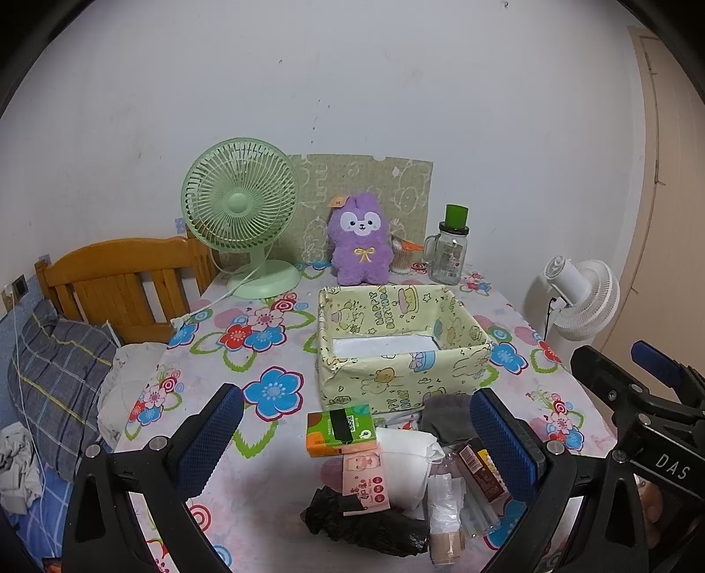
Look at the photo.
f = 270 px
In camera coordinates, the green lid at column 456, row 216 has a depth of 21.7 in.
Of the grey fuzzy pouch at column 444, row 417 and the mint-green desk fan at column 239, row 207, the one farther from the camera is the mint-green desk fan.
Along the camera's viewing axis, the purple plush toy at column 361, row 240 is 22.6 in out.
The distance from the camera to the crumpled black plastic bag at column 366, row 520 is 7.0 in.
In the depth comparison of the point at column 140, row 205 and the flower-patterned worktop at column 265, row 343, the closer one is the flower-patterned worktop at column 265, row 343.
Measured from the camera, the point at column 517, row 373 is 14.6 in away.
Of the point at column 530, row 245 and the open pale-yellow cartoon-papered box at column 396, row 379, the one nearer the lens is the open pale-yellow cartoon-papered box at column 396, row 379.
